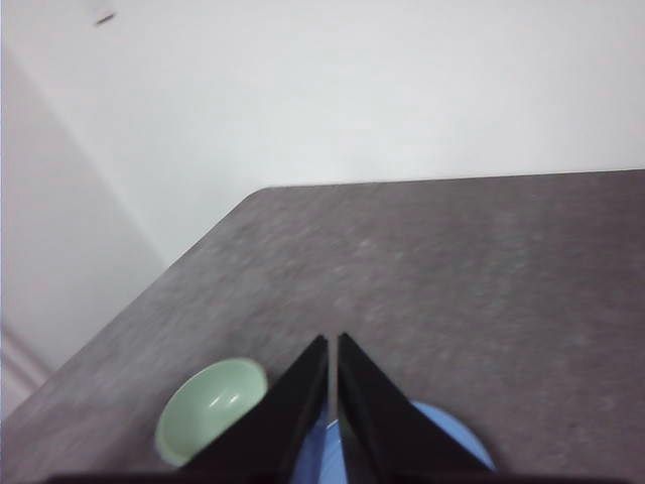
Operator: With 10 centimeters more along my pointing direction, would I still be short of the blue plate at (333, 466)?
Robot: yes
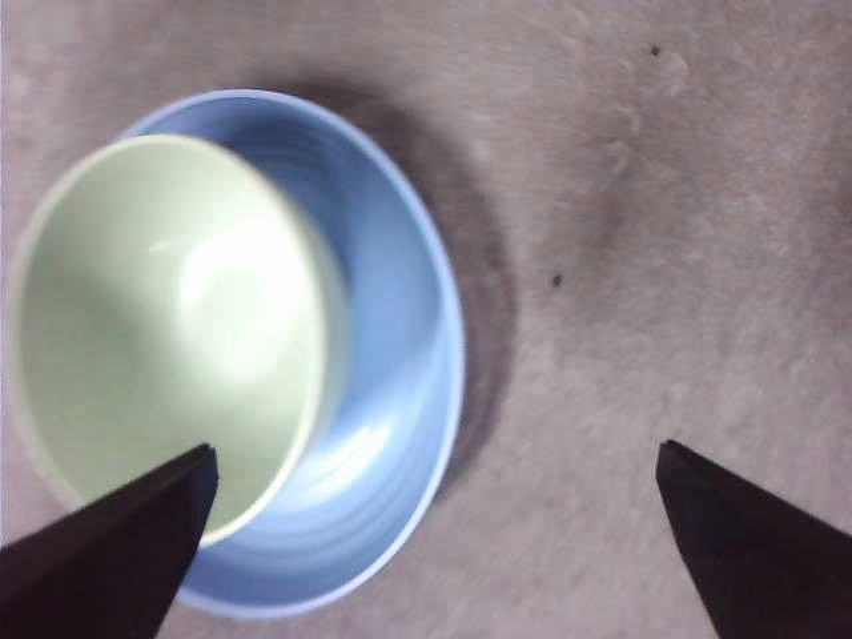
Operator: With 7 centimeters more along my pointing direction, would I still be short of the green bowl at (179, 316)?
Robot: yes
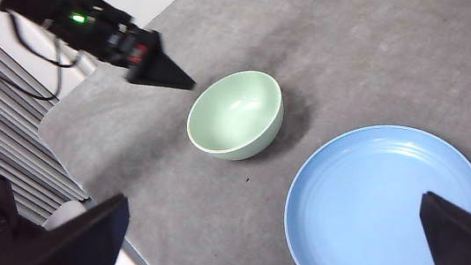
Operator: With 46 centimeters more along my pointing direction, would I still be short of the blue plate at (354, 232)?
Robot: no
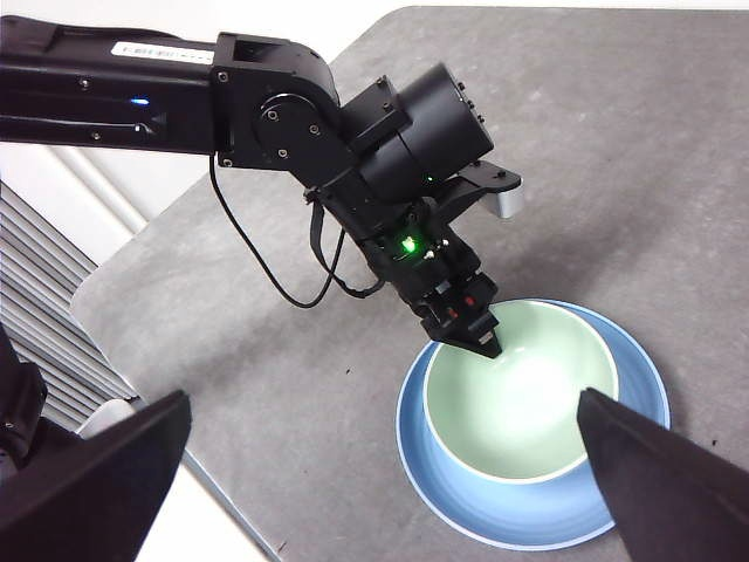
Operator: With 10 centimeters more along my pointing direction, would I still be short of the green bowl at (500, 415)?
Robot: yes
